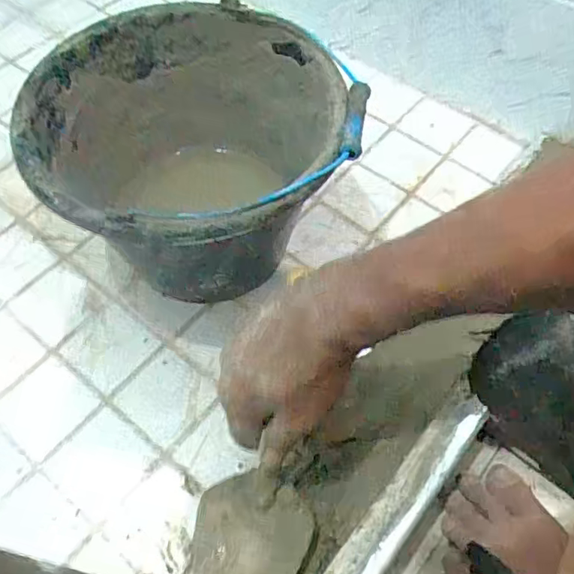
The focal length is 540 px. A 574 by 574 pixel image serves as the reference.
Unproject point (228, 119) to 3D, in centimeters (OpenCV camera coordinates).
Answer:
(-6.4, -18.4, 60.1)

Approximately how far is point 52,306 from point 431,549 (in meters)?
0.447

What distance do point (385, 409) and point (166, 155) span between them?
0.373m

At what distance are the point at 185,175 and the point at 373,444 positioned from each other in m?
0.378

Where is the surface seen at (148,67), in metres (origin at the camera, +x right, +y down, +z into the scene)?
(-0.141, -0.222, 0.555)

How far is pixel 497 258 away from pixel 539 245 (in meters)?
0.022

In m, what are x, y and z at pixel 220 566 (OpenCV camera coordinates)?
(-0.050, 0.212, 0.410)

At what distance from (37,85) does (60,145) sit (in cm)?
5.3

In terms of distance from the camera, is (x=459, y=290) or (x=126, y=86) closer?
(x=459, y=290)

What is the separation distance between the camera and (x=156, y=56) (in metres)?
0.550

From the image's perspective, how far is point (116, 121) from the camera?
0.576m

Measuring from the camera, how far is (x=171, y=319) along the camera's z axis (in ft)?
1.910

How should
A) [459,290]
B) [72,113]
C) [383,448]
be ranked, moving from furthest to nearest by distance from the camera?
[72,113], [383,448], [459,290]

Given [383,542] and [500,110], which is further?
[500,110]

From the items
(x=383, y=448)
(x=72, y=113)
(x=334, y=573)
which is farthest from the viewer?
(x=72, y=113)

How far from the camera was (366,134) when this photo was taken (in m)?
0.713

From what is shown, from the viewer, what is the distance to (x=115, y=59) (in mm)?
541

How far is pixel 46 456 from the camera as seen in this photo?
50.6cm

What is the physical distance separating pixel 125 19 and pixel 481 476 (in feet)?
1.803

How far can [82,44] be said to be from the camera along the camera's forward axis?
1.678 ft

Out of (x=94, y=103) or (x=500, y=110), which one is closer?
(x=94, y=103)

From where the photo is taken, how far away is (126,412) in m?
0.533

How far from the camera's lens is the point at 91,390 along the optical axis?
0.541m
